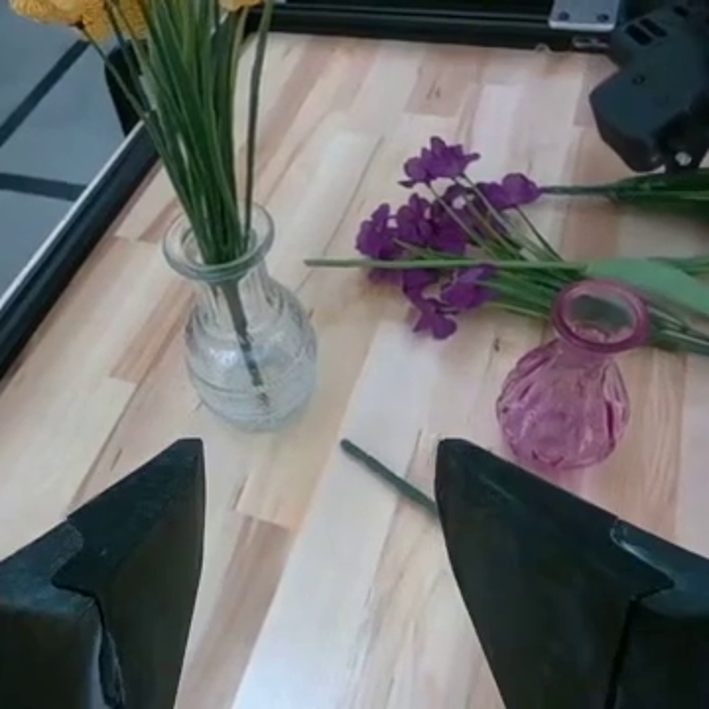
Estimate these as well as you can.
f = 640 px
Input: Suppose a fan blew on the green leaf from the side that faces away from the centre of the picture. Which way would it get pushed, left or right?
Output: left
Input: Splitting the image down the middle and listing items per half, on which half's list, left or right, does the green leaf appear?
Output: right
